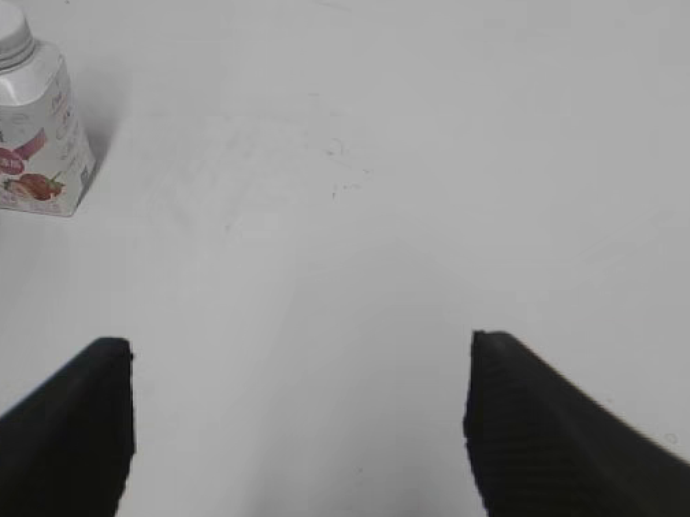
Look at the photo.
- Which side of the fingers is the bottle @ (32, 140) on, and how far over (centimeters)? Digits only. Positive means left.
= +14.9
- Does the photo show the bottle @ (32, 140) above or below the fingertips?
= above
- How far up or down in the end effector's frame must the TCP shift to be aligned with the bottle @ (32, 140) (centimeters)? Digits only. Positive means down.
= +3.1
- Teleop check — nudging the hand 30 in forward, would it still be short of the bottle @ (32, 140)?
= no
